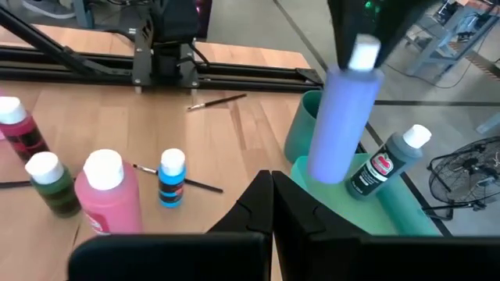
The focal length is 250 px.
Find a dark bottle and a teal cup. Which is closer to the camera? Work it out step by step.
Dark bottle: at (398, 153), depth ≈ 36.5 cm
Teal cup: at (298, 143), depth ≈ 42.8 cm
Depths: 36.5 < 42.8
Closer to the camera: dark bottle
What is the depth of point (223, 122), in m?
0.495
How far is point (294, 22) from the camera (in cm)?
309.5
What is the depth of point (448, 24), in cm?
261.8
